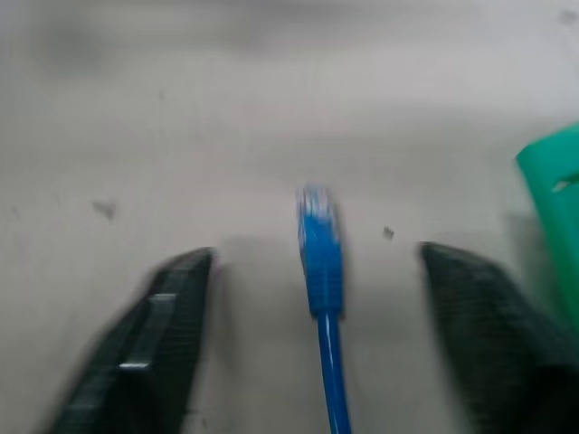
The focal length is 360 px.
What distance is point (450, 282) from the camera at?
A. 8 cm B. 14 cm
A. 8 cm
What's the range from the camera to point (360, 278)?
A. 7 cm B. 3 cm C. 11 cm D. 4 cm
C. 11 cm
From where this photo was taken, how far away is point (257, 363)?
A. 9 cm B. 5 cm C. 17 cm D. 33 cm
A. 9 cm
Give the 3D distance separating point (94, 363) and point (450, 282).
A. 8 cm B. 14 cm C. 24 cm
A. 8 cm
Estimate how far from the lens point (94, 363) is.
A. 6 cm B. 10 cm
A. 6 cm
